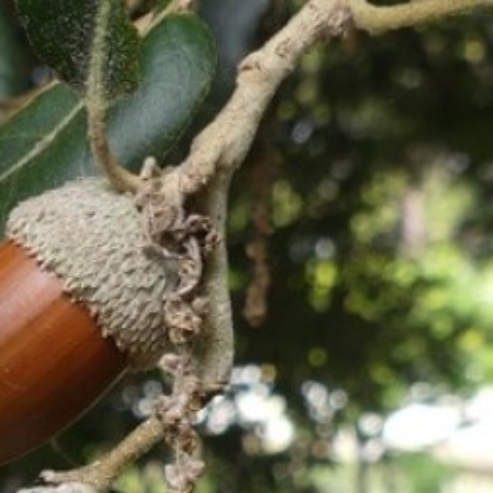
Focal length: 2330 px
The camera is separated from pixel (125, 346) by 0.191 meters.
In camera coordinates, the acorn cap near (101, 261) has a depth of 0.186 meters.
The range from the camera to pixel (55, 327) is 0.189 meters.
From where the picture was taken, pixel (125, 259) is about 0.187 meters away.
